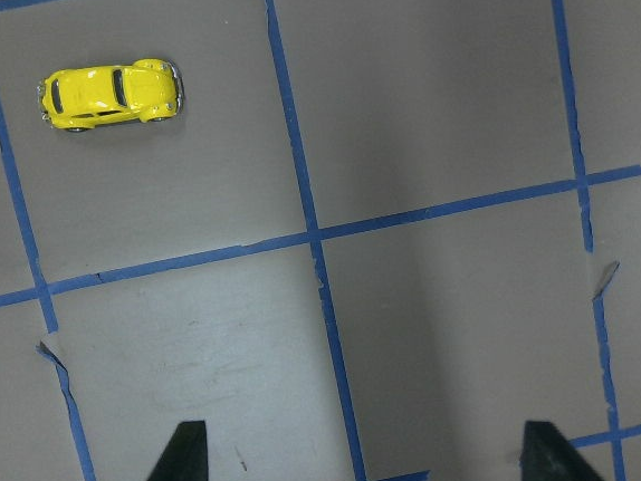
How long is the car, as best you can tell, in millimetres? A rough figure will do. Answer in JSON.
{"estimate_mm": 116}
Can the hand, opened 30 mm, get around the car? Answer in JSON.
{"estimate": false}
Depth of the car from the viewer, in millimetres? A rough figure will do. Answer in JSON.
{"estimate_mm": 410}
